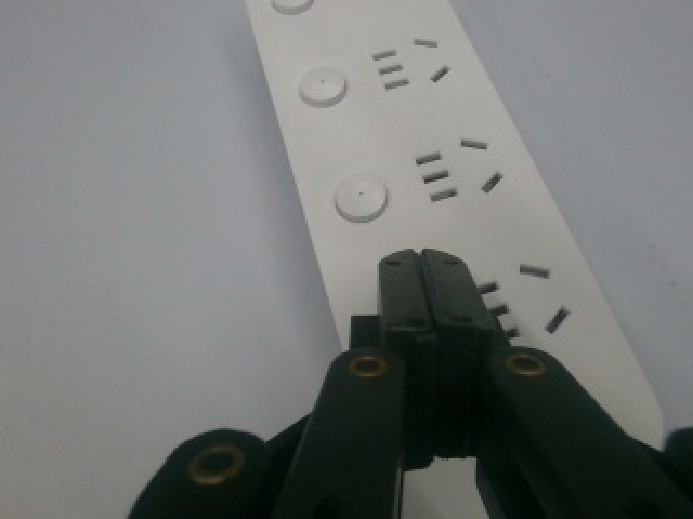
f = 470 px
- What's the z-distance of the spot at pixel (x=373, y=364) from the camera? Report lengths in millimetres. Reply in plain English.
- The z-distance from the camera to the spot at pixel (x=373, y=364) is 73 millimetres.
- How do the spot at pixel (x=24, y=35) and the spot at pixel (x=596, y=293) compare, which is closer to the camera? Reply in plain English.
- Depth-wise, of the spot at pixel (x=24, y=35) and the spot at pixel (x=596, y=293), the nearer is the spot at pixel (x=596, y=293).
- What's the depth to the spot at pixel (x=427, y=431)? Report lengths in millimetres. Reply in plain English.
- The camera depth at the spot at pixel (x=427, y=431) is 77 millimetres.
